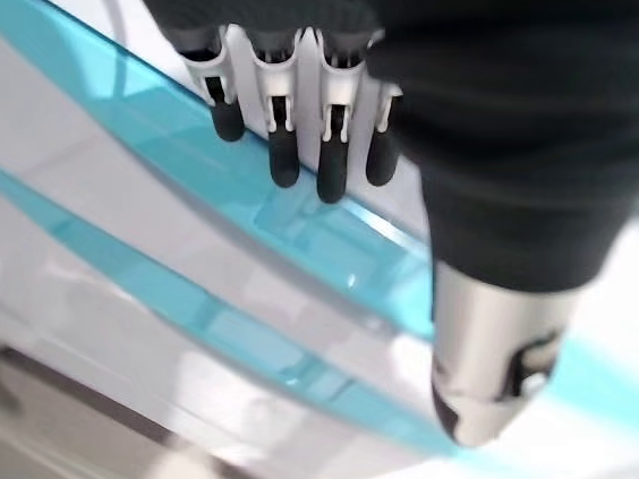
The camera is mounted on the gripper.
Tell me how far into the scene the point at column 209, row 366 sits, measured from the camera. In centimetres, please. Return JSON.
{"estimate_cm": 26.8}

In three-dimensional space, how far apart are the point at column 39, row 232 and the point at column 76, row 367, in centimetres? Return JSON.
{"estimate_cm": 17.7}

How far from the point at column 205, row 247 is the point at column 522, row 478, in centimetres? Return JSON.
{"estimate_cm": 26.7}

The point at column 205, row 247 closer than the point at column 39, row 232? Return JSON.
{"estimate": true}

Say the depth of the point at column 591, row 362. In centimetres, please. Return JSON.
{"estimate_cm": 17.5}

